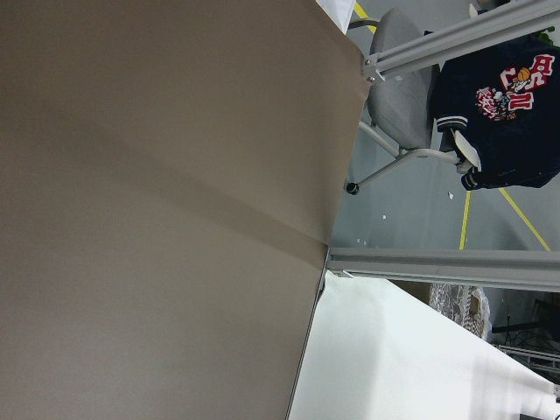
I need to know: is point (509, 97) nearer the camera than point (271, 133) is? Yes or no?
no

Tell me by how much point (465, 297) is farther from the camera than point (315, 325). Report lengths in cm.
around 116.3 centimetres

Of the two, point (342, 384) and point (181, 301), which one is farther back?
point (342, 384)

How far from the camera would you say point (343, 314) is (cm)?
around 53.9 centimetres

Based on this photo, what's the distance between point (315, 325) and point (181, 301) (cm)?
around 19.4 centimetres

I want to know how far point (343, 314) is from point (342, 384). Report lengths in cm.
around 9.0 centimetres

